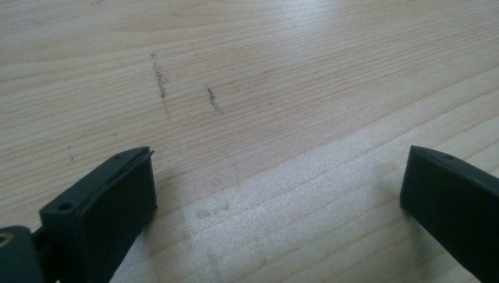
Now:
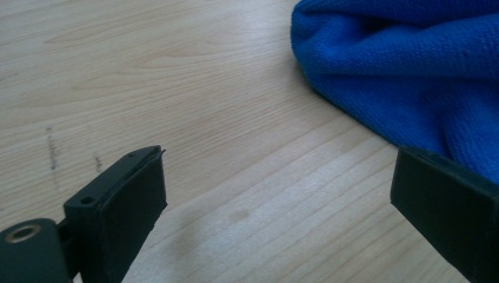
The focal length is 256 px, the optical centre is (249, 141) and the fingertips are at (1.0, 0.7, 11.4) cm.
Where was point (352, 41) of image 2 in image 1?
out of view
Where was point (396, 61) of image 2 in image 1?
out of view
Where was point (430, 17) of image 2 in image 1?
out of view
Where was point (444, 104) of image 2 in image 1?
out of view
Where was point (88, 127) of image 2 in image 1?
[196, 56]
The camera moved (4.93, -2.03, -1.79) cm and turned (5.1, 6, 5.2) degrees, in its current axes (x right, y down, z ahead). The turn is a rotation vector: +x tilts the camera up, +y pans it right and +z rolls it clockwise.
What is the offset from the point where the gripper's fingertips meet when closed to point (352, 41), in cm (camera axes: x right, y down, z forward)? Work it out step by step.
Same point in image 1: out of view, so can't triangulate
Depth by eye ≈ 14.2 cm
Right of the camera = (x − centre x) × depth ÷ focal length = (352 − 249) × 14.2 ÷ 256 = 5.7 cm
Down from the camera = (y − centre y) × depth ÷ focal length = (41 − 141) × 14.2 ÷ 256 = -5.5 cm
From the fingertips = (right, down, depth) − fingertips = (5.7, -5.5, 14.2) − (1.0, 0.7, 11.4) = (4.7, -6.2, 2.8) cm
Would closing now pinch that exact spot? no
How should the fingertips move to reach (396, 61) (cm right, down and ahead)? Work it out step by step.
Same point in image 1: out of view, so can't triangulate
Depth by eye ≈ 12.4 cm
Right of the camera = (x − centre x) × depth ÷ focal length = (396 − 249) × 12.4 ÷ 256 = 7.1 cm
Down from the camera = (y − centre y) × depth ÷ focal length = (61 − 141) × 12.4 ÷ 256 = -3.9 cm
From the fingertips = (right, down, depth) − fingertips = (7.1, -3.9, 12.4) − (1.0, 0.7, 11.4) = (6.1, -4.6, 1.0) cm
Would closing now pinch that exact spot? no
